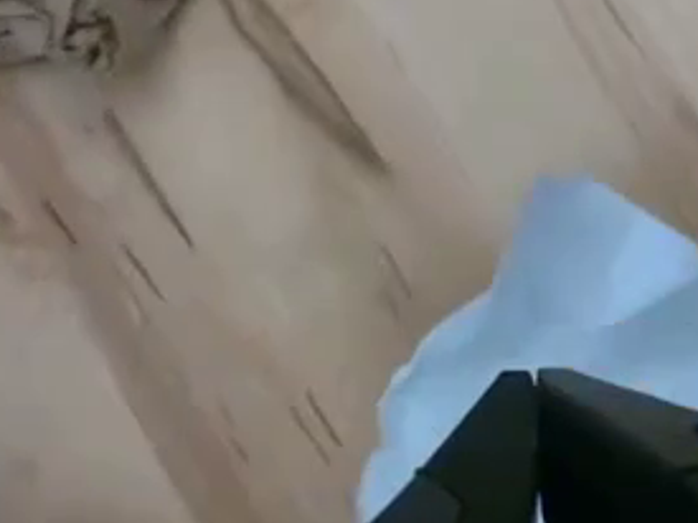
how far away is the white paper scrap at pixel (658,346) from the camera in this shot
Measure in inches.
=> 5.8 in
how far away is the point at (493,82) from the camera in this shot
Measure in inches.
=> 6.4 in
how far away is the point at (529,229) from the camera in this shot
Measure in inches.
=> 6.1 in
